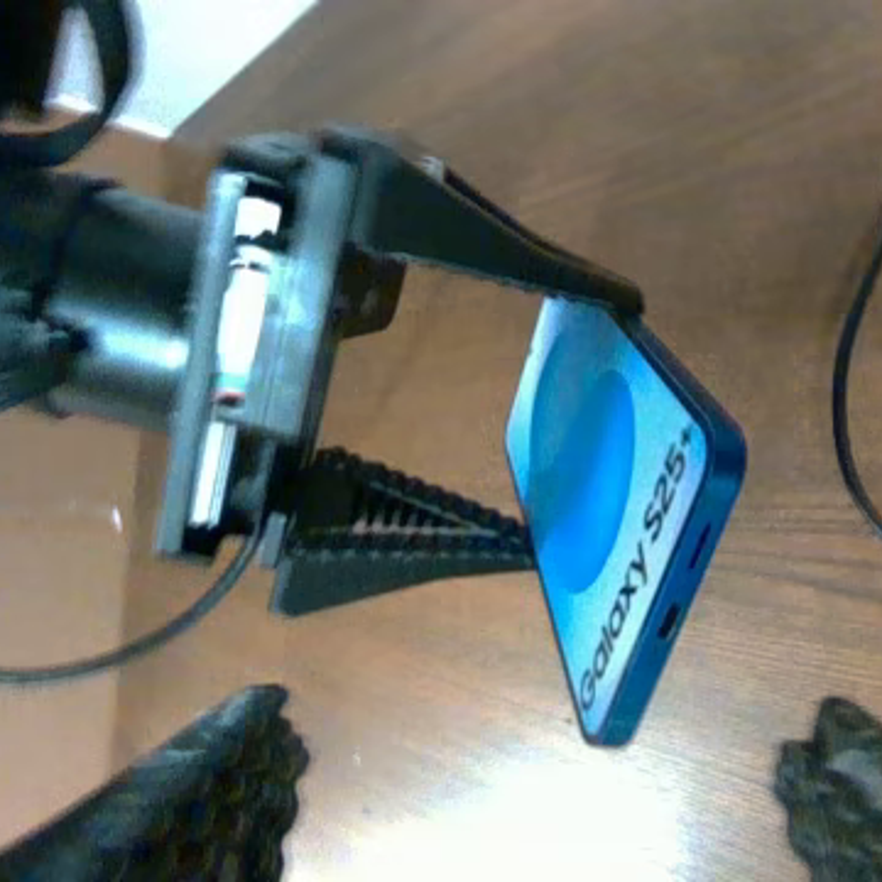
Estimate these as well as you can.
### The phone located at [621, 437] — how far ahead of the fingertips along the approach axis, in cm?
8.3

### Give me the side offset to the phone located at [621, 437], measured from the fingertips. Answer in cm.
1.4 to the right

